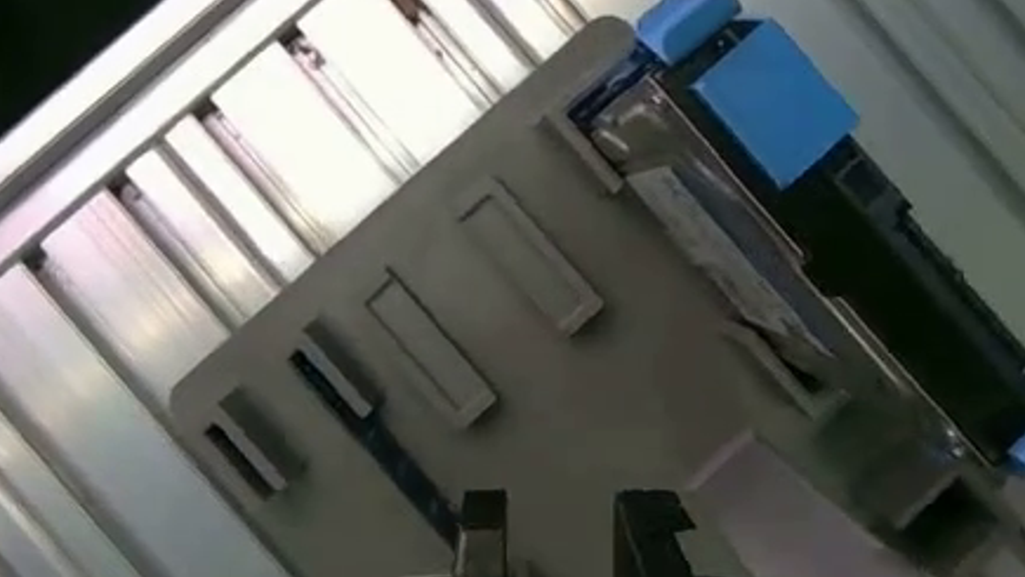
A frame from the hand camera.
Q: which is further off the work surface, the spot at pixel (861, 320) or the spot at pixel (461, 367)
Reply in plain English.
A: The spot at pixel (861, 320) is higher.
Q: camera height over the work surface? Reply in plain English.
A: It's 0.332 m up.
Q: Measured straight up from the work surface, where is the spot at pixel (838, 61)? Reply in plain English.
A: Its height is 0.000 m.
